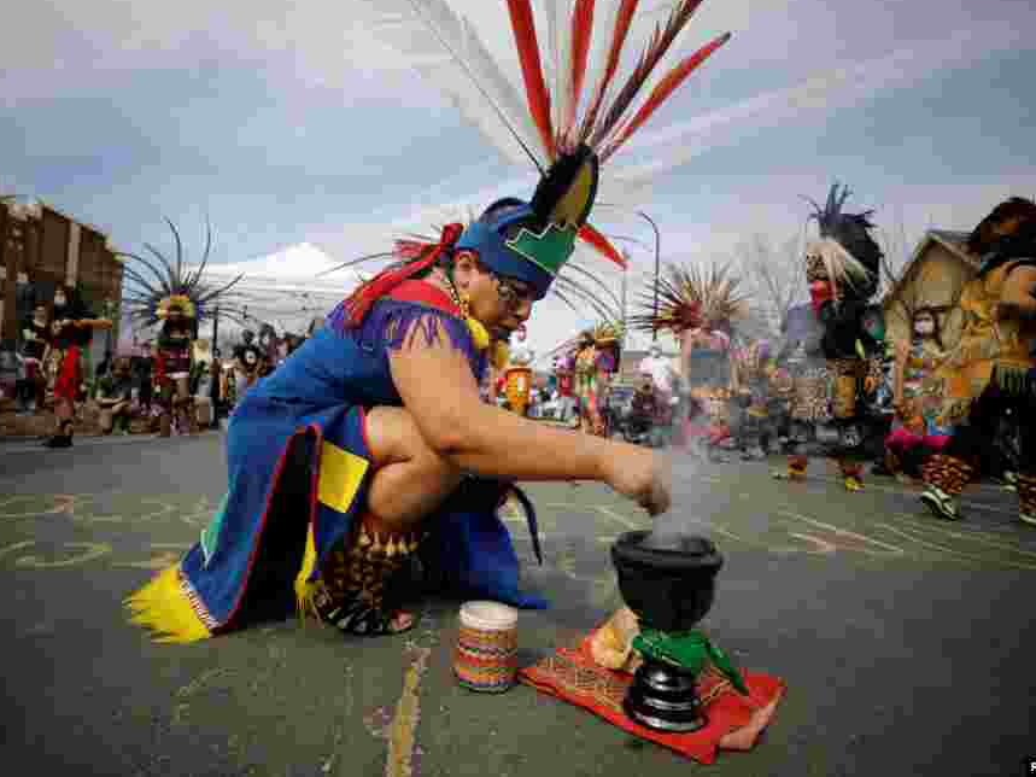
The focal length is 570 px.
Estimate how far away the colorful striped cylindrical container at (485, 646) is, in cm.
152.7
